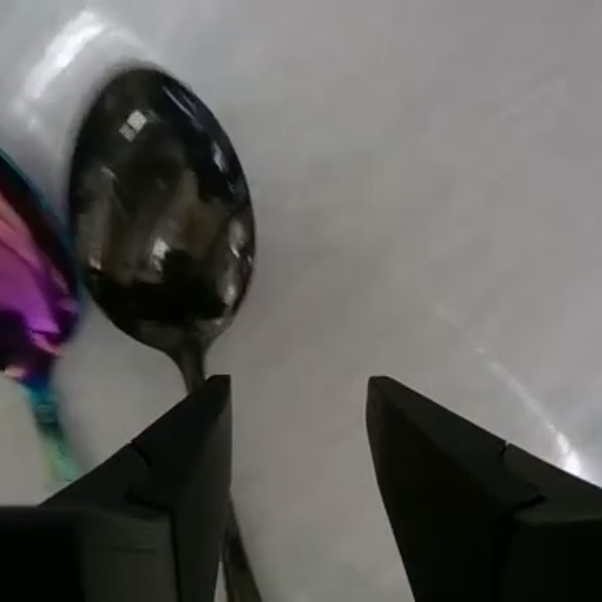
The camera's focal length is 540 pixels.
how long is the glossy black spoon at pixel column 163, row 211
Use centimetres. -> 7.5 cm
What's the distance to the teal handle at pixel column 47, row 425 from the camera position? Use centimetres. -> 16.8 cm
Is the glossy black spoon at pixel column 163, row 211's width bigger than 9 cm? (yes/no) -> no
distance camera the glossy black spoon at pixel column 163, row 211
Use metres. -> 0.146 m
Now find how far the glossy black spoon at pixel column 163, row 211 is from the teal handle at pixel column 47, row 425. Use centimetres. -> 7.7 cm
